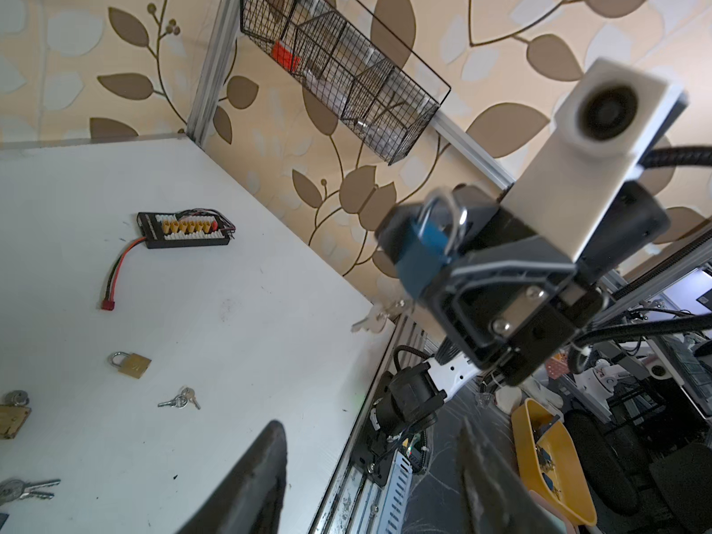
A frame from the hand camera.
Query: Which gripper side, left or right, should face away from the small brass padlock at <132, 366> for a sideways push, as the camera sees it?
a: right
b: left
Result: a
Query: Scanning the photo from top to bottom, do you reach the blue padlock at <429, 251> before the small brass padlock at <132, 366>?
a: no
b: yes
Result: b
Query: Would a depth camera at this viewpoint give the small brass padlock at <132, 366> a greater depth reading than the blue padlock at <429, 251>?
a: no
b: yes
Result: b
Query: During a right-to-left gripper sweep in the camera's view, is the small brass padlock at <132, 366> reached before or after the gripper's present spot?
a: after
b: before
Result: a
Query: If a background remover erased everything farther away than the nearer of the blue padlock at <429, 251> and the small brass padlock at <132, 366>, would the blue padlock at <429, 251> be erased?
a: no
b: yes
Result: a
